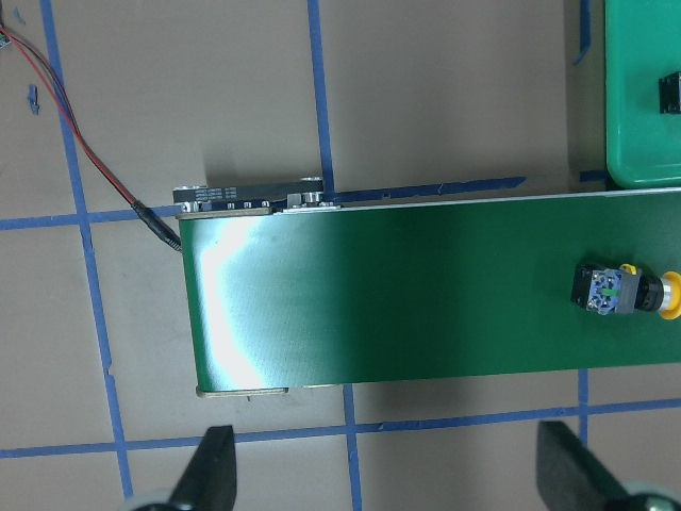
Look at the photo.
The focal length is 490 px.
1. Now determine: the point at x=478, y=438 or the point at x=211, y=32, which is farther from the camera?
the point at x=478, y=438
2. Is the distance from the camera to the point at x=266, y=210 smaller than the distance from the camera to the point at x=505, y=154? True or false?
true
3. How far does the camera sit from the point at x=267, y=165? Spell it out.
forty-seven centimetres
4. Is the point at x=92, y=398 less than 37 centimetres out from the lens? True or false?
false
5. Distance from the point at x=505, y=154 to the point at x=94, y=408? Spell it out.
forty-eight centimetres
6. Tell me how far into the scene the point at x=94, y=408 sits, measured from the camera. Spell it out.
fifty-one centimetres
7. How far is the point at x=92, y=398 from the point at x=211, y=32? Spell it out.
thirty-eight centimetres
